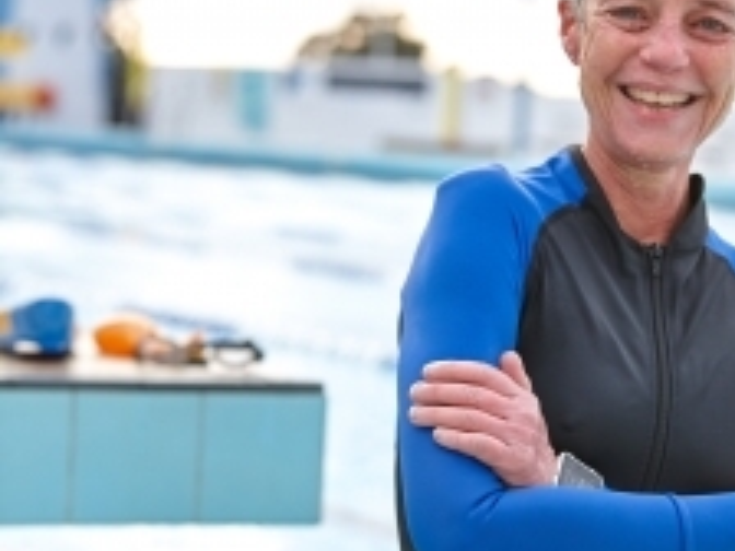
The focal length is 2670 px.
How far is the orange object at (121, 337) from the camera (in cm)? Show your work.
Edges: (92, 332), (157, 332)
Real size ≈ 12.6 cm
Size in the image = 157 − 92 = 65 px
Depth = focal length × real size / size in the image = 2670 × 12.6 / 65 = 517.6 cm
